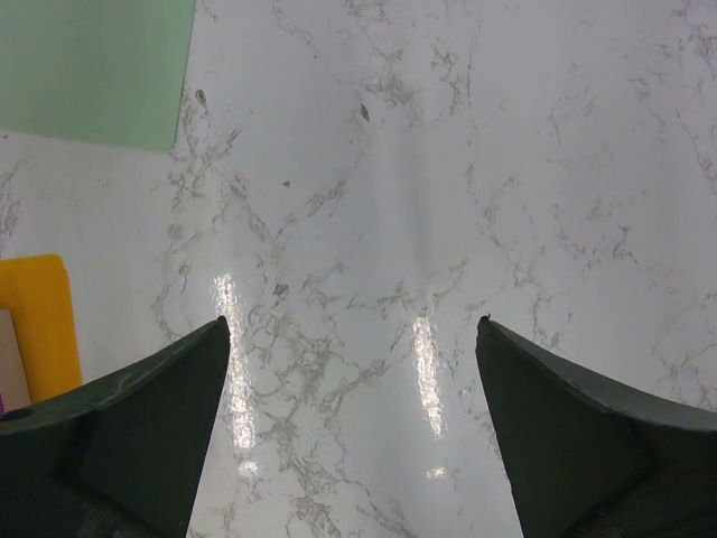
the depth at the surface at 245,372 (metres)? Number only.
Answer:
0.349
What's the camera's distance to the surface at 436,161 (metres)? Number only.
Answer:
0.332
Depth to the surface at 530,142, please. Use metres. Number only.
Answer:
0.328
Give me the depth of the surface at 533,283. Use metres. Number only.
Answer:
0.333
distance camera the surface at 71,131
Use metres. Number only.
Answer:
0.346
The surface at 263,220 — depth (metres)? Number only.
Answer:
0.342
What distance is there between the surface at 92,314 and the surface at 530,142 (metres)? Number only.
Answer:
0.371
